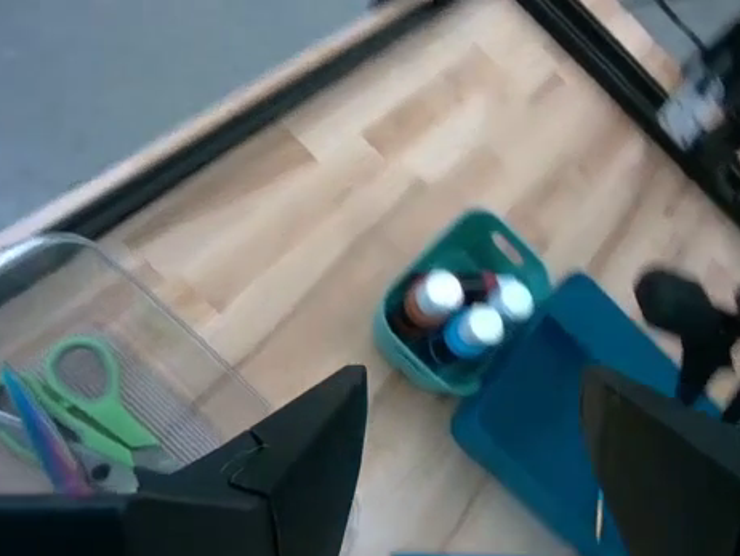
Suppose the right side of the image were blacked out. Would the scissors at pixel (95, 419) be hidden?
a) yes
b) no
b)
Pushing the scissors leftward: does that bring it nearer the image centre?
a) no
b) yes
a)
